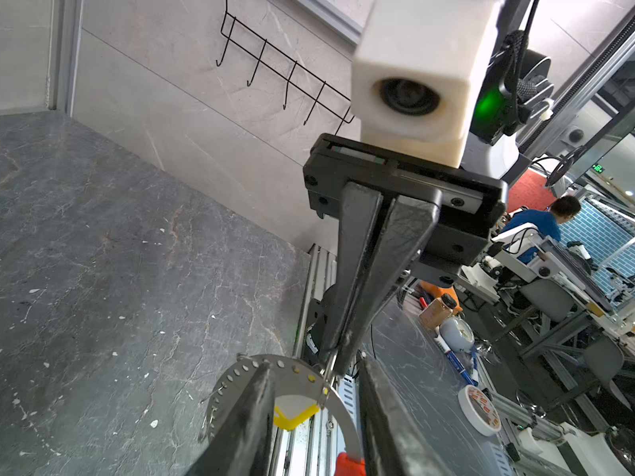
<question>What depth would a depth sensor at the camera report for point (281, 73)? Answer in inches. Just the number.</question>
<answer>23.5</answer>
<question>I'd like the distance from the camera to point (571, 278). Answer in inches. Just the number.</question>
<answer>19.8</answer>
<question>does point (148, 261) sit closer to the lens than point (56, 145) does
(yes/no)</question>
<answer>Yes.</answer>
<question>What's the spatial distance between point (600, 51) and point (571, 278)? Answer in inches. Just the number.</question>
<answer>16.8</answer>
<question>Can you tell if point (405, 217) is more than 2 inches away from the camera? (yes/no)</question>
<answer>Yes.</answer>
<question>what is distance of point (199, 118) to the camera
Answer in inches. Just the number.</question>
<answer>26.3</answer>
